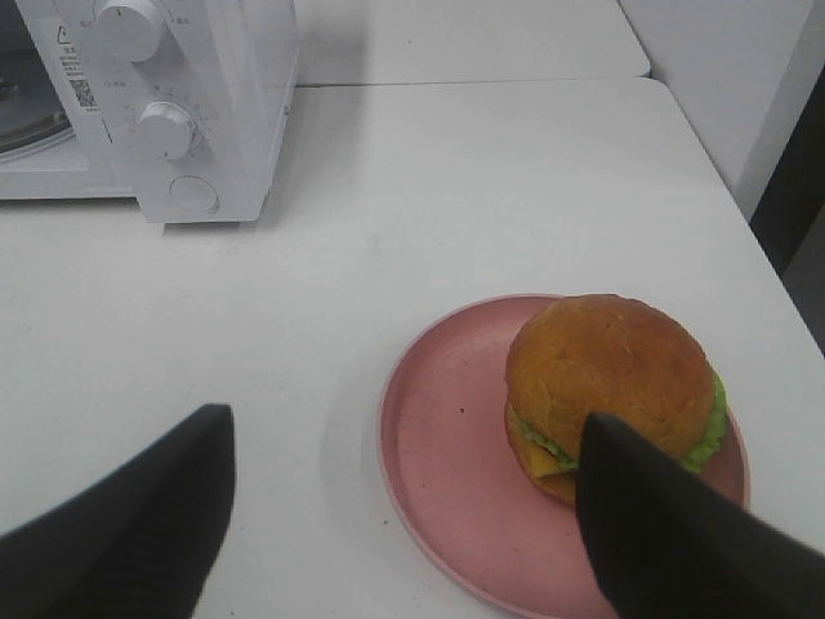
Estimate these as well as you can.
the pink plate at (440, 426) distance (gripper tips) ... 0.272 m.
lateral correction for the burger at (606, 373) ... Right.
